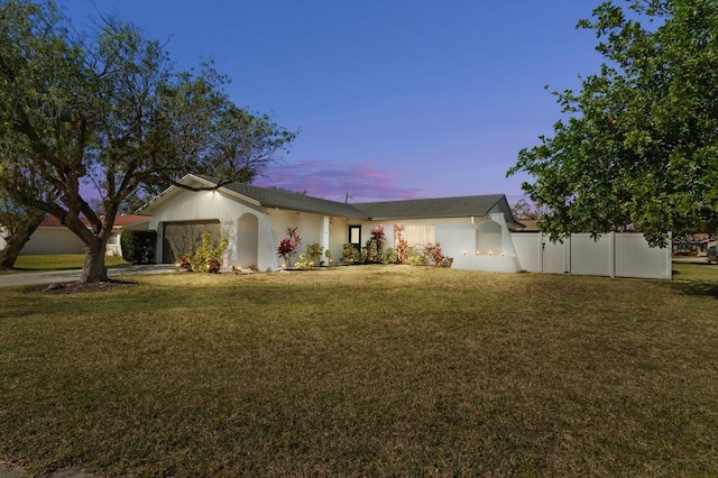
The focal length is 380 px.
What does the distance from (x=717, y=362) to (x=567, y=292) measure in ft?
21.4

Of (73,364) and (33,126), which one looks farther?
(33,126)

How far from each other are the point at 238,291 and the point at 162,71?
726 centimetres

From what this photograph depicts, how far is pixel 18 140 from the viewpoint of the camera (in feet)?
32.2

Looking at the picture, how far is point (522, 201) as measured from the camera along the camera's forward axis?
4728cm

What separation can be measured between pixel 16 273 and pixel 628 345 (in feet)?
70.9

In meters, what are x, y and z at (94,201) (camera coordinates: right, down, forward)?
(-31.76, -4.52, 45.38)

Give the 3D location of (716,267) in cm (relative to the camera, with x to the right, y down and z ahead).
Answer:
(2098, 168, 2216)

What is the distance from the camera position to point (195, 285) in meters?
12.0

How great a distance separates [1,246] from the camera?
31641 mm

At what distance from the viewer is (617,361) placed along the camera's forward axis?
187 inches

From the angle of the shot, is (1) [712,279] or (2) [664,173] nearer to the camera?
(2) [664,173]

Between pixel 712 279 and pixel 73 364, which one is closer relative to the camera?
pixel 73 364

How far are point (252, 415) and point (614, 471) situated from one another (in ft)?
8.68

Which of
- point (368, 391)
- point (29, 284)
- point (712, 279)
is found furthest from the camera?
point (712, 279)

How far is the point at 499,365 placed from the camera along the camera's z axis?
14.9 ft

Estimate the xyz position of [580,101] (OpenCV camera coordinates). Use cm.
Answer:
(693, -430, 1181)

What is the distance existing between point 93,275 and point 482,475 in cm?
1332

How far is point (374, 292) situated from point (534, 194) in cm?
635

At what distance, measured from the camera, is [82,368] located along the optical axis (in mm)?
4395

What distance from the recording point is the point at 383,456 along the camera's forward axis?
8.47 feet

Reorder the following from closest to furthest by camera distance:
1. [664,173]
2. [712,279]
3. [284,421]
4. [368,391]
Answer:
[284,421]
[368,391]
[664,173]
[712,279]

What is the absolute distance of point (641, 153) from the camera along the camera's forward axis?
33.6 feet
